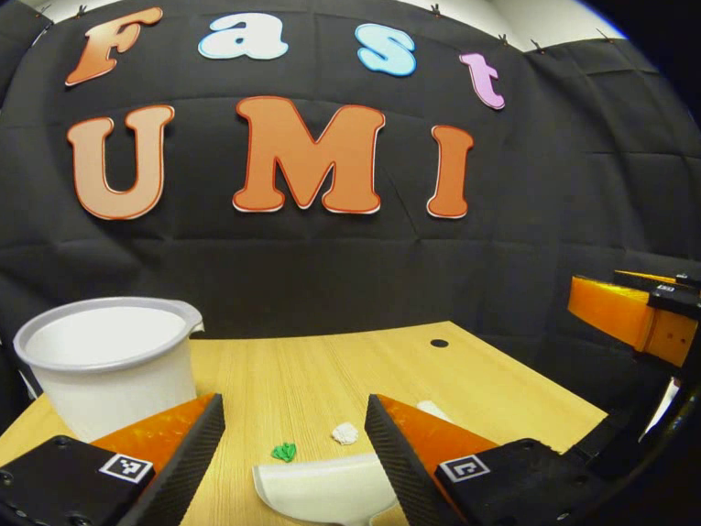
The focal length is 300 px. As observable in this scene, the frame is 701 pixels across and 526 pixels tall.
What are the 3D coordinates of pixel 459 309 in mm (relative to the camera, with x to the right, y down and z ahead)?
(355, 164, 887)

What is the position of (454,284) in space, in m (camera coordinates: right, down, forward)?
(0.322, 0.072, 0.855)

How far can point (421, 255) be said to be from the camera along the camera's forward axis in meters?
0.792

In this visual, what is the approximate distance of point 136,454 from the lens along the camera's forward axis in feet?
0.195

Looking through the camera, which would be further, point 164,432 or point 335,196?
point 335,196

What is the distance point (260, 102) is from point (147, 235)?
444 mm

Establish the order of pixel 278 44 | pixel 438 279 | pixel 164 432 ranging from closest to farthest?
1. pixel 164 432
2. pixel 278 44
3. pixel 438 279

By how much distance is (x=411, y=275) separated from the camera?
31.39 inches

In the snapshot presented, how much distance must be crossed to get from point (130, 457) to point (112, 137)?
0.749 metres

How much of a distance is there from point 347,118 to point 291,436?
751 mm

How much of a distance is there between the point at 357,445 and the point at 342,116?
0.757 m

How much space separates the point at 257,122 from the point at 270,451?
2.394 feet

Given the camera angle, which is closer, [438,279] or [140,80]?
[140,80]

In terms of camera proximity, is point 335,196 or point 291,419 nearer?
point 291,419

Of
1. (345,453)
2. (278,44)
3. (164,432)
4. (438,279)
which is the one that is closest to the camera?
(164,432)

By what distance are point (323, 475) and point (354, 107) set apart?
31.99 inches

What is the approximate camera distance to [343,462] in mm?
320

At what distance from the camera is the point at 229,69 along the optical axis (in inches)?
19.99

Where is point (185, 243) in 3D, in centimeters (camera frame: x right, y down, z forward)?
(-38.1, -5.4, 60.3)

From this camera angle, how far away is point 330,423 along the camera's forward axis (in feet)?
1.413

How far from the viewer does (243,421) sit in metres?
0.406

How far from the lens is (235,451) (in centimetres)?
32.8

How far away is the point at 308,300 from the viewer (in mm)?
734
